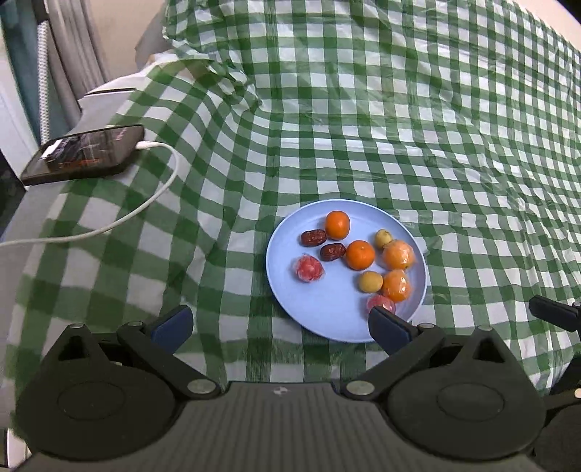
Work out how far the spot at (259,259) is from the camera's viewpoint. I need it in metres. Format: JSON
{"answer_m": 0.331}
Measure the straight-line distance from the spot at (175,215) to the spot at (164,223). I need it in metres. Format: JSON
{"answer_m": 0.019}
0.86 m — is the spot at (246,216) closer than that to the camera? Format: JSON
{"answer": true}
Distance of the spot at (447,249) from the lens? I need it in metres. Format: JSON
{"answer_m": 0.340}
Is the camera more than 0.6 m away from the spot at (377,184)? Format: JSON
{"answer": false}
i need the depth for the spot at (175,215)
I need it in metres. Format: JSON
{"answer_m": 0.265}
